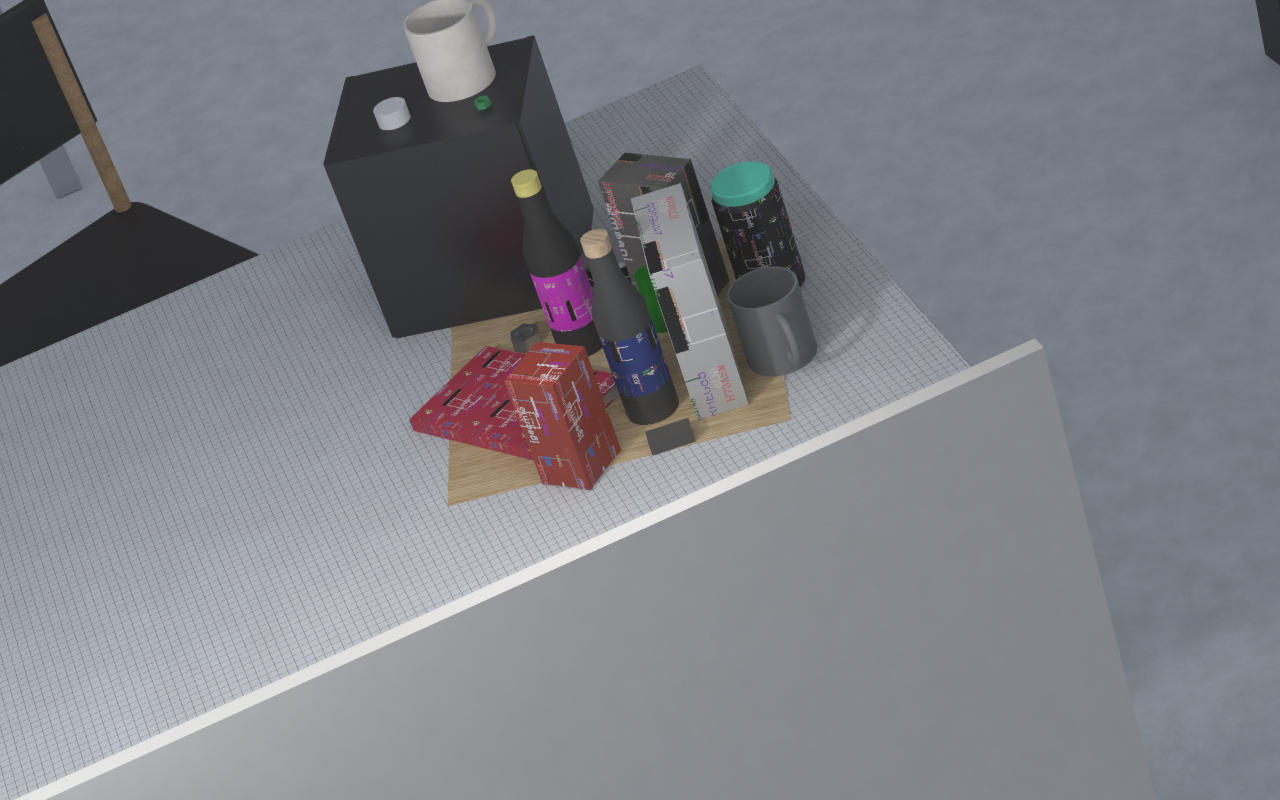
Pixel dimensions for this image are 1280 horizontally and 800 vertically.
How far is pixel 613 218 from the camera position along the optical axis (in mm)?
3436

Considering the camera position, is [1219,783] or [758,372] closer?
[758,372]

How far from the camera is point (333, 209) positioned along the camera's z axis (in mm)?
5657

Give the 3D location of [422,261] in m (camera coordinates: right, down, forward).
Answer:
(-0.253, -0.161, 3.522)

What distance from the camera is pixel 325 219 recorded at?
18.488ft

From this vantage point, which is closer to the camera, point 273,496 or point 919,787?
point 919,787

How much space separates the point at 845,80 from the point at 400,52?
1.04 m

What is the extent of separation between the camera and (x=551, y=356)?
3201mm

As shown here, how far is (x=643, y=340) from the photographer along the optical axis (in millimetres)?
3246

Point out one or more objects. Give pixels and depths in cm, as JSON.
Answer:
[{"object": "mug", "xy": [452, 47], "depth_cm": 345.0}, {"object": "cap", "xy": [391, 113], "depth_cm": 346.4}]

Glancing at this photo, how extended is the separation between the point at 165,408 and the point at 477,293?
40.5cm

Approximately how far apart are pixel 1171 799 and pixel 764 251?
973mm

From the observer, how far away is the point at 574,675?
2967mm

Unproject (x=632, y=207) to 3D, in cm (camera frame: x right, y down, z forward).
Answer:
(-0.8, -21.7, 340.6)

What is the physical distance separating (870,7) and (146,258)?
1631 mm

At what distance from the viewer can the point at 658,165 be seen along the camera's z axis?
11.155 ft

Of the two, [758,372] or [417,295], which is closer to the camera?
[758,372]

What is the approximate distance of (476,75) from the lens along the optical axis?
3.48 metres
